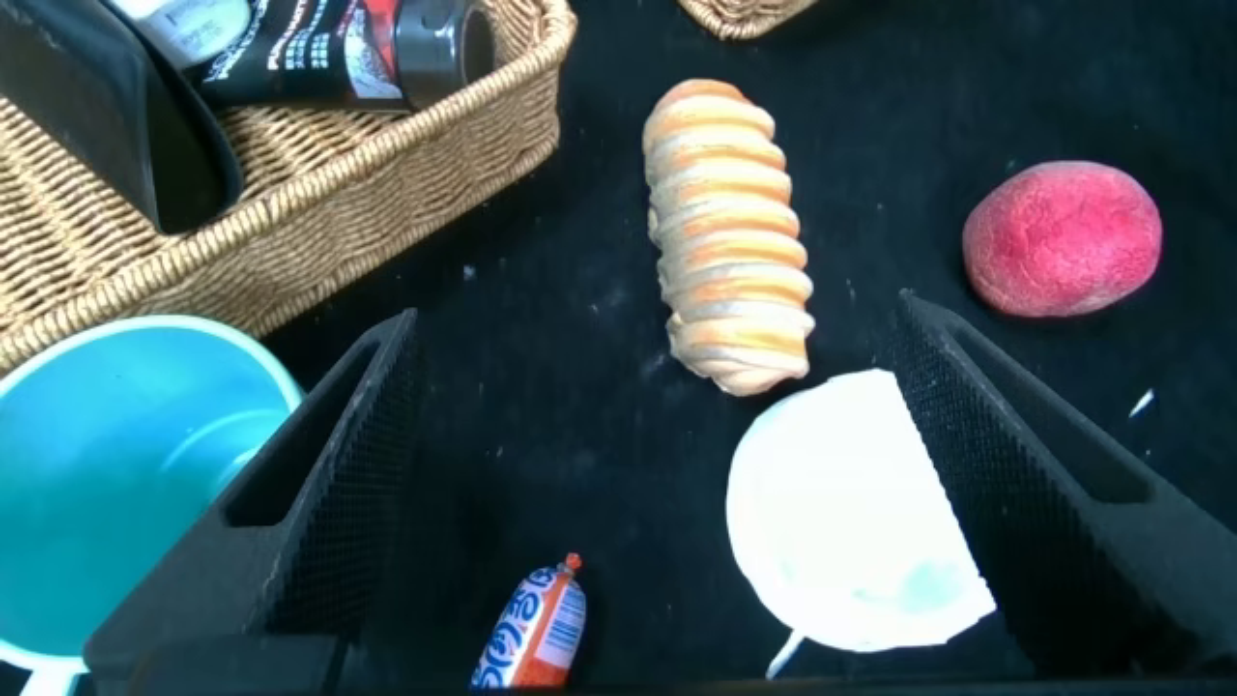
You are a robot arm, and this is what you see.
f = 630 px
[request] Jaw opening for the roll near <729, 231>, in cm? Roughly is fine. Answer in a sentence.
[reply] The roll near <729, 231> is roughly 6 cm across.
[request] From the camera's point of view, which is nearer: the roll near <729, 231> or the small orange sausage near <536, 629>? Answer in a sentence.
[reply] In the comparison between the roll near <729, 231> and the small orange sausage near <536, 629>, the closer to the camera is the small orange sausage.
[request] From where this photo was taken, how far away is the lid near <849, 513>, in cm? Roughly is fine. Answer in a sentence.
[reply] The lid near <849, 513> sits 25 cm from the camera.
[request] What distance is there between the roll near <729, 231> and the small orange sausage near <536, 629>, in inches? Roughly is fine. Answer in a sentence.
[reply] Taking depth into account, the roll near <729, 231> and the small orange sausage near <536, 629> are 6 in apart.
